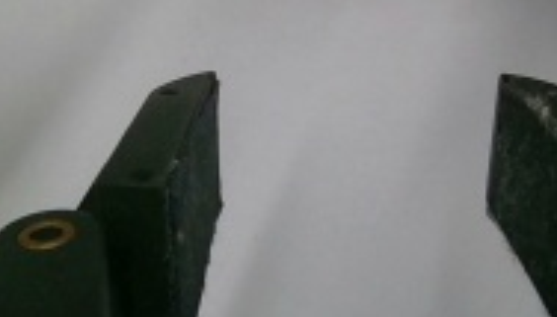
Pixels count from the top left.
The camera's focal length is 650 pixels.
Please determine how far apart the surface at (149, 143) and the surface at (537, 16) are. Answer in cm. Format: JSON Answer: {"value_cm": 19.9}
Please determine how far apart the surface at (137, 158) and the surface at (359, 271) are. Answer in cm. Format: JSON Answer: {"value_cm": 11.3}
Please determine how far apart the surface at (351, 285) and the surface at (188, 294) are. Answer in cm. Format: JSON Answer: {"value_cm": 10.1}
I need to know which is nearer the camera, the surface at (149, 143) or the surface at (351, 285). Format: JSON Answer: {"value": "surface at (149, 143)"}
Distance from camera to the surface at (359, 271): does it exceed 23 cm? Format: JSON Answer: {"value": false}
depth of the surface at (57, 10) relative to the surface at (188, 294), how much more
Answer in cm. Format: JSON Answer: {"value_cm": 11.3}
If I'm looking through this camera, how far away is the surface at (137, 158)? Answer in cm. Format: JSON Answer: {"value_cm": 8.2}
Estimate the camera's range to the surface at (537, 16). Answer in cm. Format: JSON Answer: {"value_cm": 23.9}
